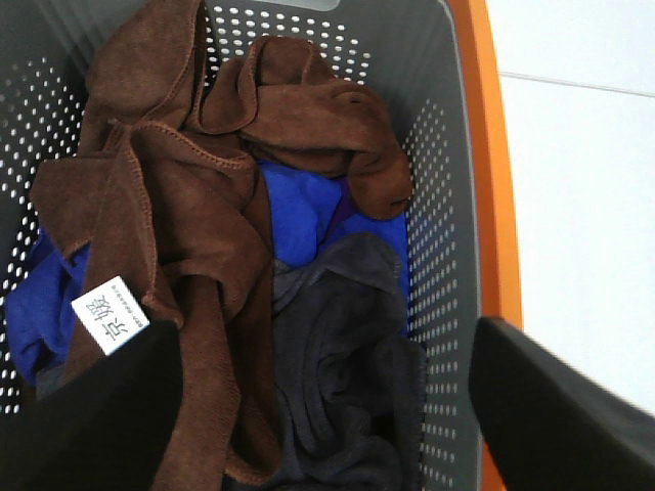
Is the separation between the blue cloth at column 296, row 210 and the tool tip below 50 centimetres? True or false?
true
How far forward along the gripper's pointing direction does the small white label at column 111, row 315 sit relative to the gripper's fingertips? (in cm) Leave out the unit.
11.8
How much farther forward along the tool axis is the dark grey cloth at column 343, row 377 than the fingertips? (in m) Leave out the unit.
0.138
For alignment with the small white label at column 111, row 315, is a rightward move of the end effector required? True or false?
false
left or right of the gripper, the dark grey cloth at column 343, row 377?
right
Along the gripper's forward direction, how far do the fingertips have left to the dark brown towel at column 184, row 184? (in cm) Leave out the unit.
17.4
